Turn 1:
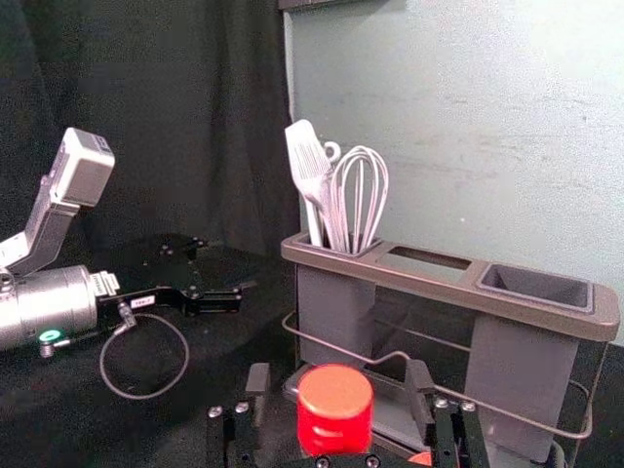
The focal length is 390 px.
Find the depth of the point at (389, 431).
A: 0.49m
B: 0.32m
B
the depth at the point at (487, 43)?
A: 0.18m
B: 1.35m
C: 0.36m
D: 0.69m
D
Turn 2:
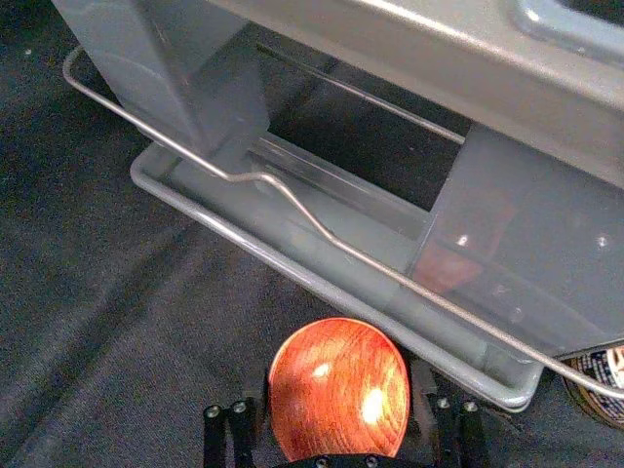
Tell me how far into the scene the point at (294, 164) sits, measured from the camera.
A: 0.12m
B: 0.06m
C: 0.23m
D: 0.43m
C
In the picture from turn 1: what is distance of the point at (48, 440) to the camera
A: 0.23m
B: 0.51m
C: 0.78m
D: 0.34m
D
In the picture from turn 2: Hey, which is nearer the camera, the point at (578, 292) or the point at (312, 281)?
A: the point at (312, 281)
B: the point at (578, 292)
B
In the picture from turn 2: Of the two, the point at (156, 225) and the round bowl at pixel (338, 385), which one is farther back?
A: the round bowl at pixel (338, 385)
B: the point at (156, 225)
B
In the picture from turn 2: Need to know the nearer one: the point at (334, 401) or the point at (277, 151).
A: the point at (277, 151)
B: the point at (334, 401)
B
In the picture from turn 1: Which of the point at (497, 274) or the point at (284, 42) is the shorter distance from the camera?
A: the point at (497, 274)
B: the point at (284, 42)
A
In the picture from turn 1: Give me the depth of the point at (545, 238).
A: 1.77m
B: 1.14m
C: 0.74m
C
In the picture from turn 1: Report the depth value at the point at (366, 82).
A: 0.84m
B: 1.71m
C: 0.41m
A
